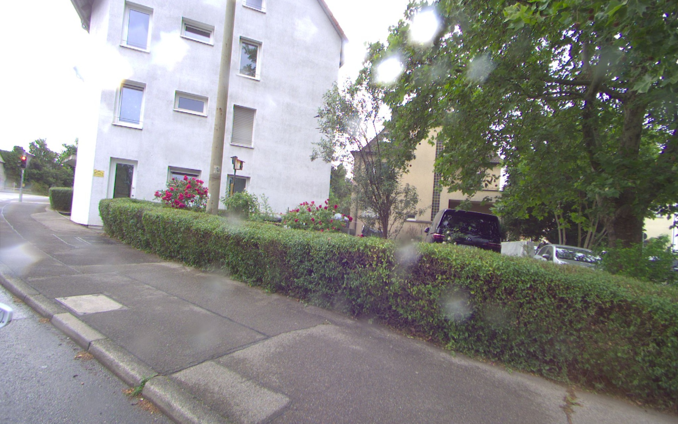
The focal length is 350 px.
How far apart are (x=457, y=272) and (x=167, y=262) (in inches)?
246

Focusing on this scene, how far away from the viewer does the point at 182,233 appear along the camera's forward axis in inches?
283

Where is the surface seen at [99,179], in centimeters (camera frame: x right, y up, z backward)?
(-842, 140, -1216)

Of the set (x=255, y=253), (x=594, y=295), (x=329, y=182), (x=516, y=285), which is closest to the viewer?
(x=594, y=295)

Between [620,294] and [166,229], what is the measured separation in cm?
766

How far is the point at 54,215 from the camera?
1566 centimetres

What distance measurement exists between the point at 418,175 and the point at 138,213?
69.5 ft

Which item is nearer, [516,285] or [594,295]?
[594,295]

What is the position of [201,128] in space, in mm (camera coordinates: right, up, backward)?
(-5379, 3453, -13436)

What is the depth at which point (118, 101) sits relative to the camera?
1259 centimetres

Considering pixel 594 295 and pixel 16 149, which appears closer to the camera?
pixel 594 295

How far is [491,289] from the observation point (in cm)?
365

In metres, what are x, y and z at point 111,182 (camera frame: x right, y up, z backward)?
(-8.22, 1.33, -12.51)

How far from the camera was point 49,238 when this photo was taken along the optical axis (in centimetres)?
902

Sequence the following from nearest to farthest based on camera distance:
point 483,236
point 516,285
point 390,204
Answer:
point 516,285 → point 390,204 → point 483,236

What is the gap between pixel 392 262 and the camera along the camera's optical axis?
14.0 ft

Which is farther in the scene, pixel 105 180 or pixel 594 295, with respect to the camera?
pixel 105 180

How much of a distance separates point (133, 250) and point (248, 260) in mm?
4316

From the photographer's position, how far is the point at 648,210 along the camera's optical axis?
234 inches

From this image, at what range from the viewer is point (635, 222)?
7542 mm

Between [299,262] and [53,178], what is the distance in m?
81.9

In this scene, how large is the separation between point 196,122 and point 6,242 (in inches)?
281

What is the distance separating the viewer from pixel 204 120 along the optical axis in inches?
531
